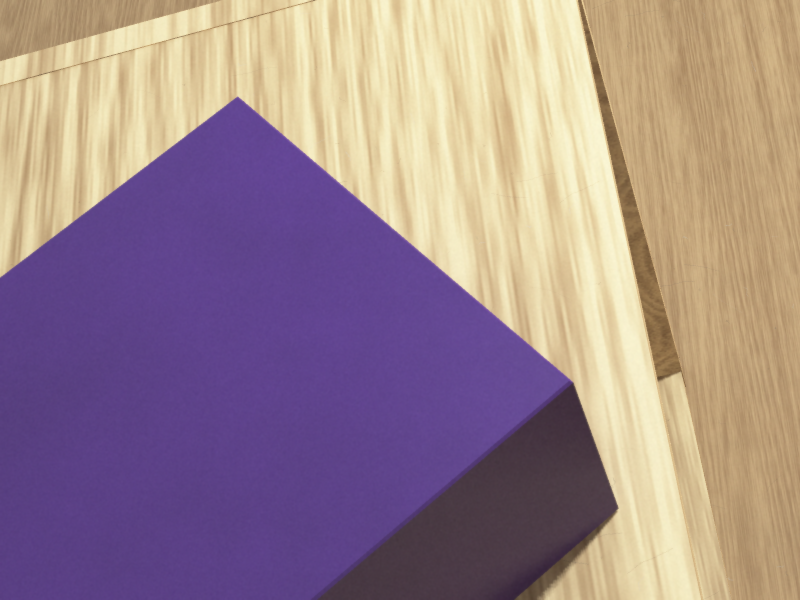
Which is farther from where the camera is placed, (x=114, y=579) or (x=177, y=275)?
(x=177, y=275)

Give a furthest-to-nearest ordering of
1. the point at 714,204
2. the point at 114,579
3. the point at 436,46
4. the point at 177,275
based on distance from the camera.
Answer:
the point at 714,204 > the point at 436,46 > the point at 177,275 > the point at 114,579

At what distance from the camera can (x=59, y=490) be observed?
501 millimetres

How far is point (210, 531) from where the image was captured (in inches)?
18.80

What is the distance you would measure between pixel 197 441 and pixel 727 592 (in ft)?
1.391

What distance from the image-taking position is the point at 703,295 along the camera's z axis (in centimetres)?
97.4

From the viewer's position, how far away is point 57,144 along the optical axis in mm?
699

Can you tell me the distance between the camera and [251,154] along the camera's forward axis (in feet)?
1.841

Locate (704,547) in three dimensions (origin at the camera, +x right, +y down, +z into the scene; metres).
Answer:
(0.152, 0.123, 0.864)

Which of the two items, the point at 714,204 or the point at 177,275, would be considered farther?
the point at 714,204

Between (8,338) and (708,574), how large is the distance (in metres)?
0.434

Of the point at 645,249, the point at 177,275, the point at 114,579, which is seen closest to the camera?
the point at 114,579

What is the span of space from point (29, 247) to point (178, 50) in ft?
0.350

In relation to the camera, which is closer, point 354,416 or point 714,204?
point 354,416

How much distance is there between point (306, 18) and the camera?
702mm

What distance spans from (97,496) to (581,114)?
0.237 metres

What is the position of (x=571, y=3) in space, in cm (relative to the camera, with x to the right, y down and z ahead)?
(6.6, -11.4, 66.5)

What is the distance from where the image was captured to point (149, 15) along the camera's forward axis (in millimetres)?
1256

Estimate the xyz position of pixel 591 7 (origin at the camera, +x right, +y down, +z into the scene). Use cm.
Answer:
(12.5, -19.1, 113.5)

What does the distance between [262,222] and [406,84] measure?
0.468ft

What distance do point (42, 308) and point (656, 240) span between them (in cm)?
53.0

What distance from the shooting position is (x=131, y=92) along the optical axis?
2.313 feet

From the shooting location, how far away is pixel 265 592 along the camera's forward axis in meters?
0.461
